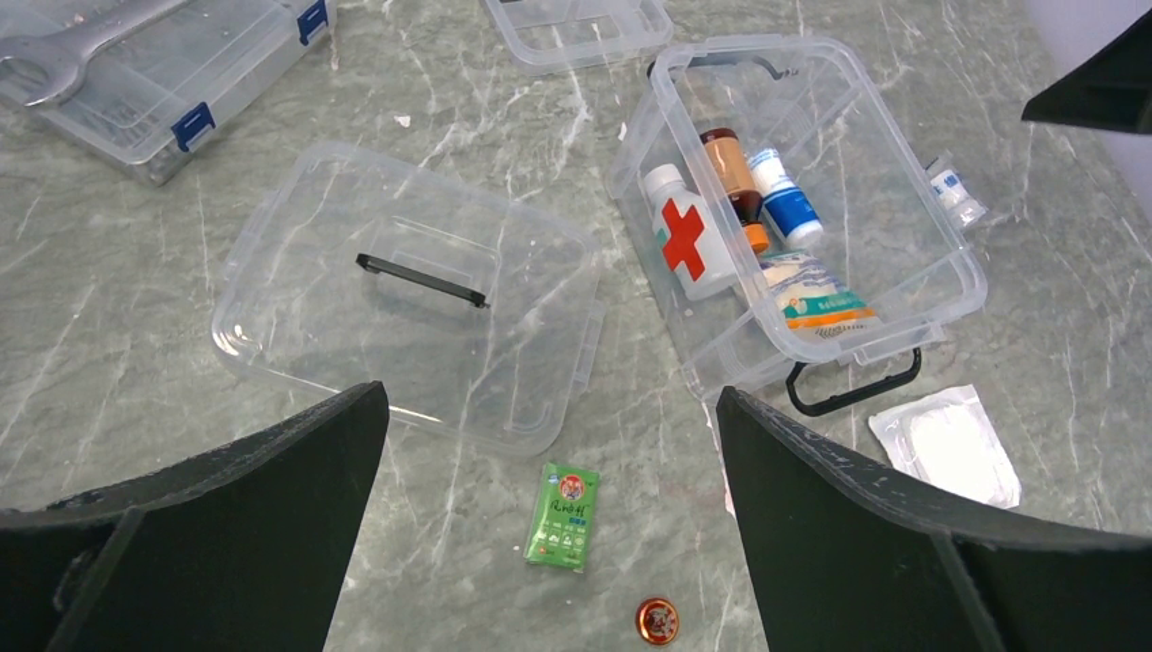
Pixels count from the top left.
**Suppose a toss meant for the white bottle at [686, 231] hit the medicine kit instead. Did it go wide to the left or right of the target, as seen by the camera?**
right

**Sliding the green sachet at [564, 514] straight sideways in the image until it meets the blue-labelled bottle at [785, 204], which direction would it travel: right or left?**
right

**Swinging the camera left or right: which one points it more at the medicine kit?**
right

**If objects were handed over in order from the top of the image to the bottom, which of the green sachet at [564, 514] or the lid would be handed over first?**
the lid

**In a left-right mirrored copy of the photo, which side of the flat packet at [807, 306] is the lid on, left or right?**
right

**Measured horizontally, which is nearer the left border of the photo: the lid or the copper-coloured disc?**
the lid

